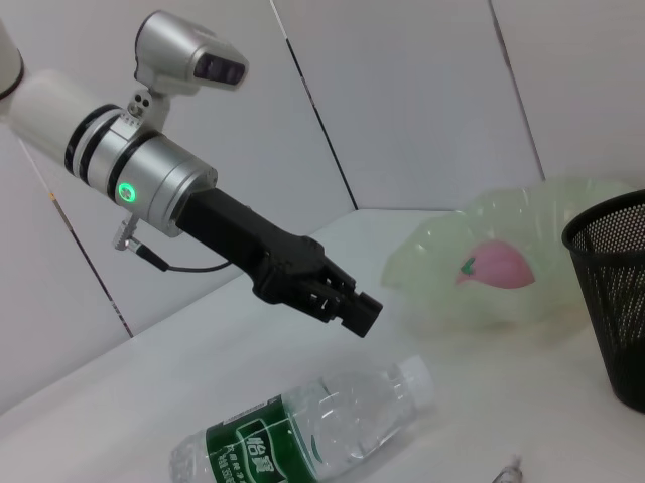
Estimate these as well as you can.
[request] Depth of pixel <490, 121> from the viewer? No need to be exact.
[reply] 66 cm
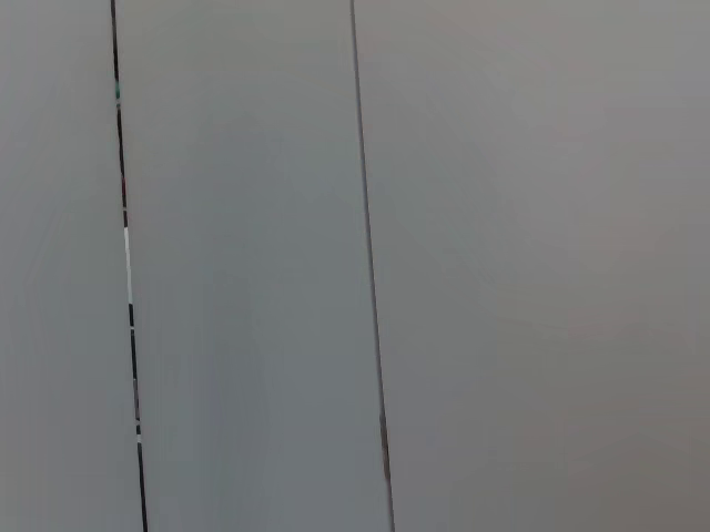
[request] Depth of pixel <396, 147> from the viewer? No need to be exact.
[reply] 46 cm
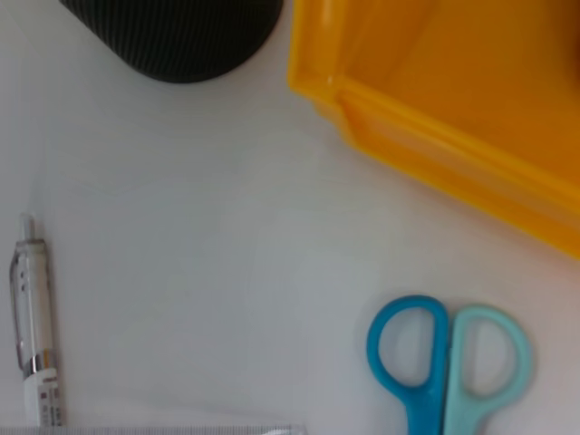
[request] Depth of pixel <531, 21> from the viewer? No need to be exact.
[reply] 20 cm
